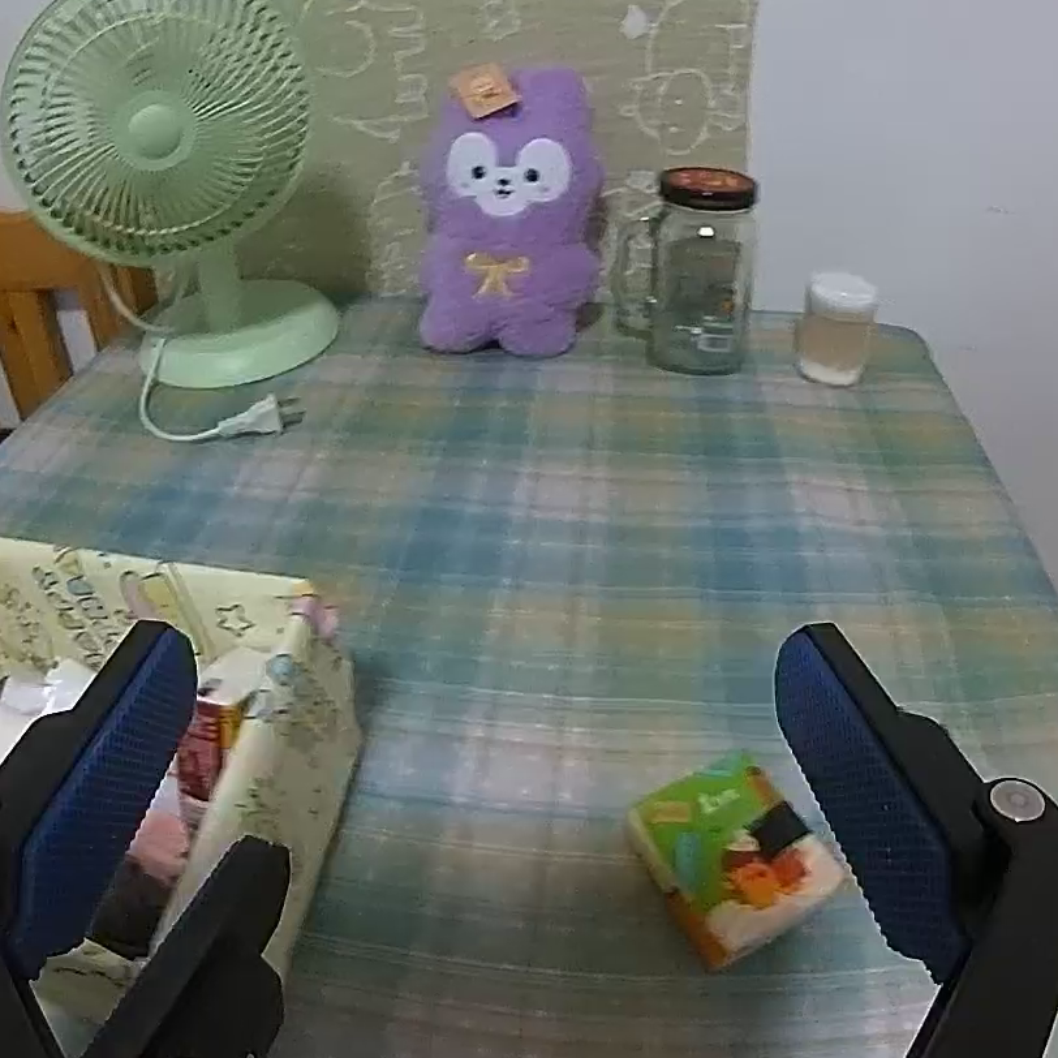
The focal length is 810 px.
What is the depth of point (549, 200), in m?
0.574
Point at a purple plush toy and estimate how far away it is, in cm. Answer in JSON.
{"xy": [515, 179], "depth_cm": 57.3}
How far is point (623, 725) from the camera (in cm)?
32.8
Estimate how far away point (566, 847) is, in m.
0.278
